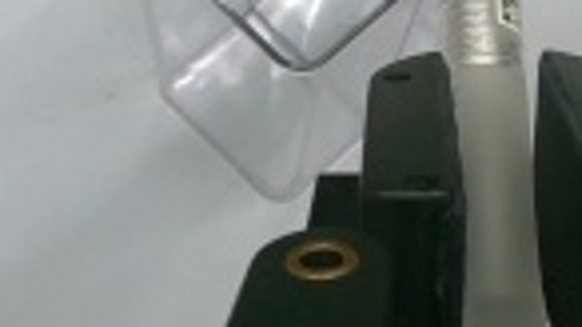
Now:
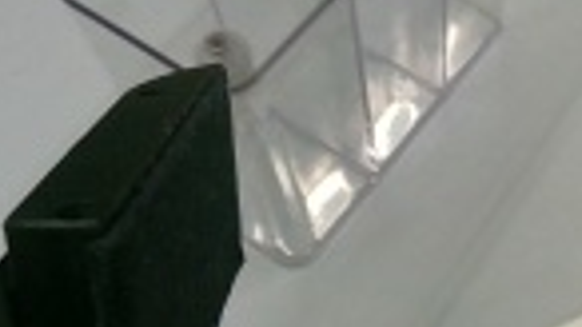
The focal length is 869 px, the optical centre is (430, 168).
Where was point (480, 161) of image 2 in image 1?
hidden
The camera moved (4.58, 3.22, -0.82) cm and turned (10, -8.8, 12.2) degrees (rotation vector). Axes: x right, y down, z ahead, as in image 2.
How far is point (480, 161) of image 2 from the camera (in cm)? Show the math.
Same point in image 1: hidden, so can't triangulate
Depth by eye ≈ 30.4 cm
